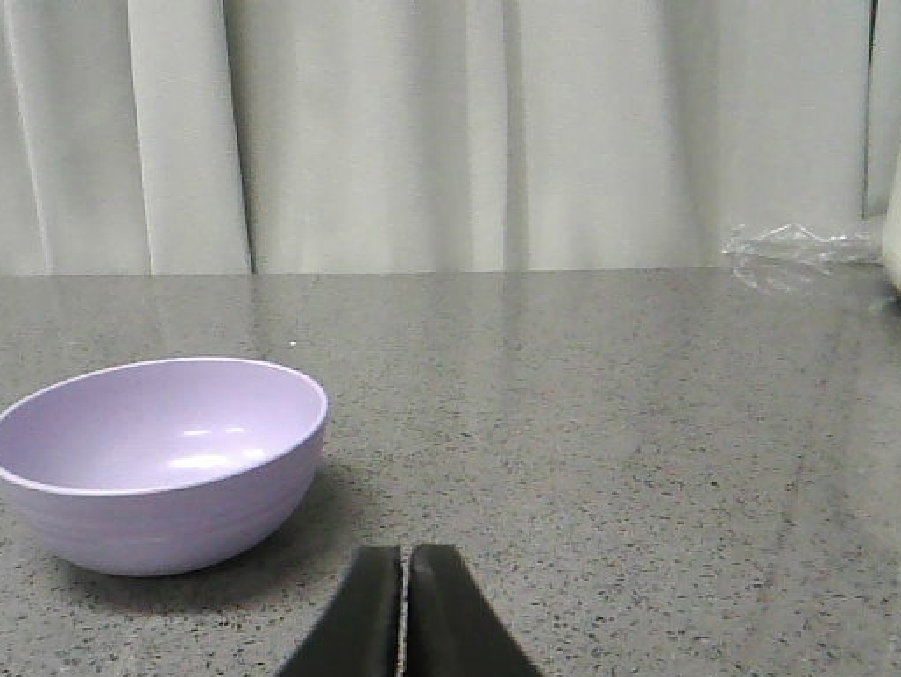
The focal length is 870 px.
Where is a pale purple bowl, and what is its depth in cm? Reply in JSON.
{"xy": [146, 469], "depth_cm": 39.5}
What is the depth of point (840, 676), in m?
0.287
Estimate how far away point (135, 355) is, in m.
0.606
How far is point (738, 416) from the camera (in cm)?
48.6
